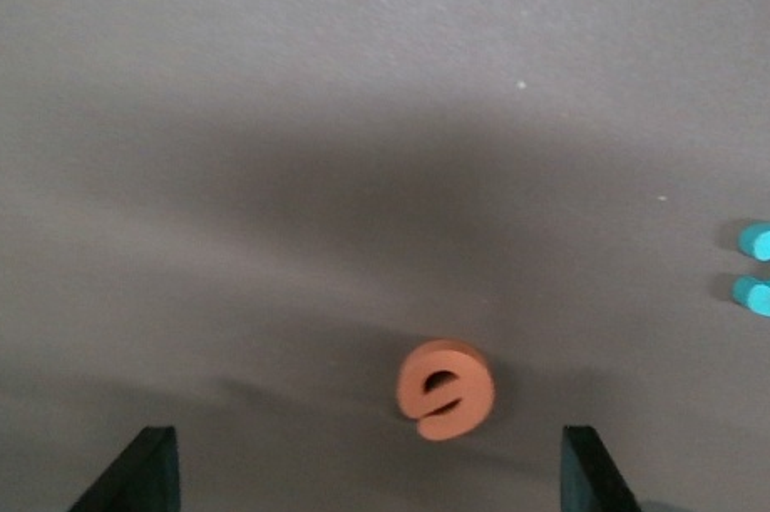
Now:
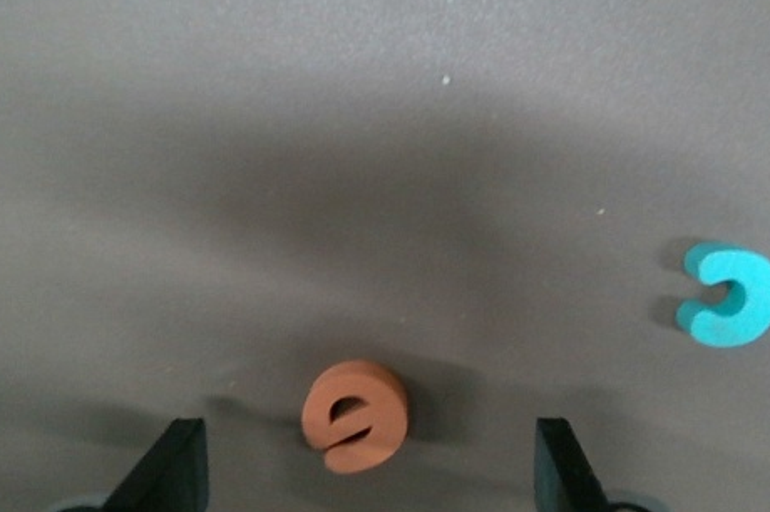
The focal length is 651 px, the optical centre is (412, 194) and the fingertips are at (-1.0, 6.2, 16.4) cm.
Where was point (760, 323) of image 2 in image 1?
out of view
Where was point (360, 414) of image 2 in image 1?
[451, 386]
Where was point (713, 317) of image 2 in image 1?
[768, 290]
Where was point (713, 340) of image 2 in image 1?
[769, 311]
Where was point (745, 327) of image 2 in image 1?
out of view
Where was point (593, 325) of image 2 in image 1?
[656, 302]
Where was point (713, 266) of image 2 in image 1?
[767, 244]
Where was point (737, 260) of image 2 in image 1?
out of view
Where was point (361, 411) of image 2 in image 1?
[452, 384]
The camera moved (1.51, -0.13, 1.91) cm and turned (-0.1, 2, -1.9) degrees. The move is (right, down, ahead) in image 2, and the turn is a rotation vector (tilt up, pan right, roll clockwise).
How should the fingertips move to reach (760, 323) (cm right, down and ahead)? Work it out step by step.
Same point in image 1: out of view, so can't triangulate
Depth ~ 15.4 cm
Right of the camera = (x - centre x) * depth / focal length = (760 - 412) * 15.4 / 651 = 8.2 cm
Down from the camera = (y - centre y) * depth / focal length = (323 - 194) * 15.4 / 651 = 3.1 cm
From the fingertips = (right, down, depth) - fingertips = (8.2, 3.1, 15.4) - (-1.0, 6.2, 16.4) = (9.2, -3.1, -1.0) cm
Between the fingers? no
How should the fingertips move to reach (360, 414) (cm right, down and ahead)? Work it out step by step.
Same point in image 1: (451, 386)
Lens distortion: small
Corrected for the turn = (451, 386) rotated by (0.1, -2, 1.9) degrees = (422, 385)
Disparity in x = 422 - 360 = 62 px
Pixels from centre = 422 - 412 = 10 px
Depth = (focal length * move right - pixels from centre * move ahead) / disparity = (651 * 1.51 - 10 * 1.91) / 62 = (983.01 - 19.1) / 62 = 963.91 / 62 = 15.5 cm
Right of the camera = (x - centre x) * depth / focal length = (360 - 412) * 15.5 / 651 = -1.2 cm
Down from the camera = (y - centre y) * depth / focal length = (414 - 194) * 15.5 / 651 = 5.2 cm
From the fingertips = (right, down, depth) - fingertips = (-1.2, 5.2, 15.5) - (-1.0, 6.2, 16.4) = (-0.2, -1.0, -0.9) cm
Between the fingers? maybe
